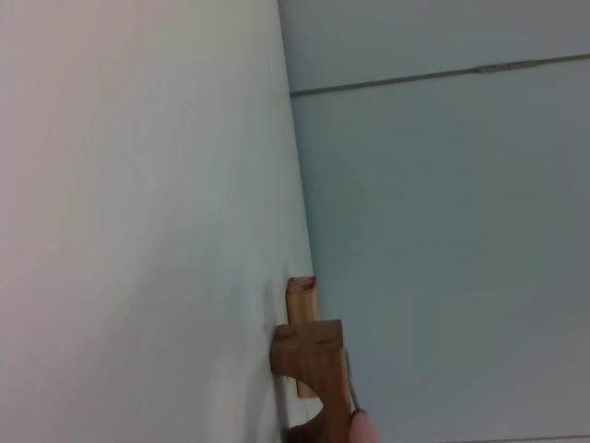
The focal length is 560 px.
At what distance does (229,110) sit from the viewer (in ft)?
0.65

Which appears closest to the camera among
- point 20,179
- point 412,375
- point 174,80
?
point 20,179

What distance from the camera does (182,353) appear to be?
116 millimetres

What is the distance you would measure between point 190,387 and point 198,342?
0.01 meters

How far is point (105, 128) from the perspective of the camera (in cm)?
9.0

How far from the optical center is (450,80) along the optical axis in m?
0.48

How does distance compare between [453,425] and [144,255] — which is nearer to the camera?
[144,255]

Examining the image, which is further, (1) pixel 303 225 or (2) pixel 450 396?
(2) pixel 450 396

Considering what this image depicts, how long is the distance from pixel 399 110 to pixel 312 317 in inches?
10.13

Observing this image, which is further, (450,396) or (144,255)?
(450,396)

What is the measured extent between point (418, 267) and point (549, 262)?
0.12 metres

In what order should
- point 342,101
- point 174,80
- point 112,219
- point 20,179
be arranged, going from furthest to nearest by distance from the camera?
point 342,101 → point 174,80 → point 112,219 → point 20,179

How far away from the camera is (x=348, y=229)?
1.760ft

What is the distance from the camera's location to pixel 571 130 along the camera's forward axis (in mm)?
492

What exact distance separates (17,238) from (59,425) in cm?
2.3

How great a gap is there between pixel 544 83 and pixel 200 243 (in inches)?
17.13

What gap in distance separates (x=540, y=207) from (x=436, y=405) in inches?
9.18

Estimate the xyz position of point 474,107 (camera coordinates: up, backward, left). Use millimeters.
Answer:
(101, -491, -161)

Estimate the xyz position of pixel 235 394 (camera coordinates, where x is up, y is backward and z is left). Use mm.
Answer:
(-49, -161, 15)

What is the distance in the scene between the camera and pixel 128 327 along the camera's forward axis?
0.297 feet

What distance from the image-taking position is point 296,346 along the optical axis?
0.23 metres

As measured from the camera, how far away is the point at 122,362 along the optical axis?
8.7 centimetres

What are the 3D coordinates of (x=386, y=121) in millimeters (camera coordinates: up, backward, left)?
(91, -499, -87)
